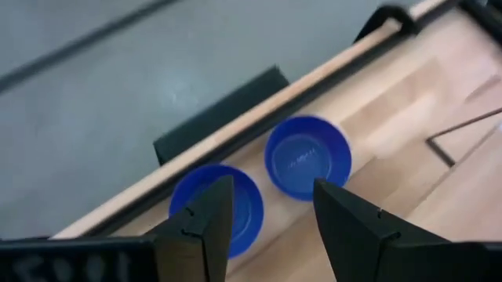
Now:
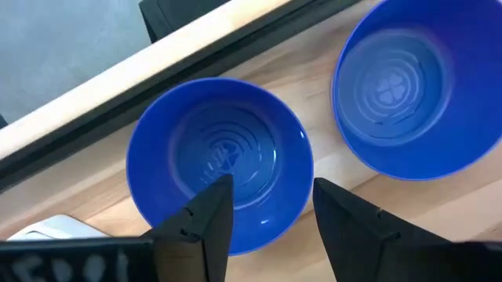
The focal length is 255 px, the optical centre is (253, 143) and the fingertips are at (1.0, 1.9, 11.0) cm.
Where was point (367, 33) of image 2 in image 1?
[280, 138]
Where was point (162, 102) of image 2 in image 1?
[186, 179]
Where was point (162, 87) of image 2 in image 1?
[185, 173]
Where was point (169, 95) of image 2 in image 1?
[189, 176]
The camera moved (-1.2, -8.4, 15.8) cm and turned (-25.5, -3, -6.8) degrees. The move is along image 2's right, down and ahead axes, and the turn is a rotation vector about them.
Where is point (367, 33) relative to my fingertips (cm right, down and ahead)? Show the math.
In image 1: (280, 138)
Lens distortion: small
With the camera's turn undone = (280, 138) rotated by (25.5, 3, 6.8) degrees = (306, 20)
Parallax in x = 306 - 367 = -61 px
Pixels from centre = 306 - 253 = 53 px
Depth = (focal length × move right - pixels from centre × move ahead) / parallax = (255 × (-1.2) - 53 × 15.8) / (-61) = (-306 - 837.4) / (-61) = -1143.4 / (-61) = 18.7 cm
Right of the camera ≈ 8.5 cm
Down from the camera ≈ -8.2 cm
Offset = (right, down, depth) - fingertips = (8.5, -8.2, 18.7) - (1.0, 1.9, 11.0) = (7.5, -10.1, 7.7) cm
If I closed now, would that point be between the fingertips? no
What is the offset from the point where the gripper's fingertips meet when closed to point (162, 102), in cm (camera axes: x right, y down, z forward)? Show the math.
In image 1: (186, 179)
Lens distortion: small
With the camera's turn undone = (186, 179) rotated by (25.5, 3, 6.8) degrees = (201, 55)
Parallax in y = 55 - 102 = -47 px
Pixels from centre = 55 - 143 = -88 px
Depth = (focal length × move down - pixels from centre × move ahead) / parallax = (255 × (-8.4) - (-88) × 15.8) / (-47) = (-2142 - (-1390.4)) / (-47) = -751.6 / (-47) = 16.0 cm
Right of the camera = (x - centre x) × depth / focal length = (162 - 253) × 16.0 / 255 = -5.7 cm
Down from the camera = (y - centre y) × depth / focal length = (102 - 143) × 16.0 / 255 = -2.6 cm
Offset = (right, down, depth) - fingertips = (-5.7, -2.6, 16.0) - (1.0, 1.9, 11.0) = (-6.7, -4.5, 5.0) cm
If I closed now, would that point be between the fingertips? no
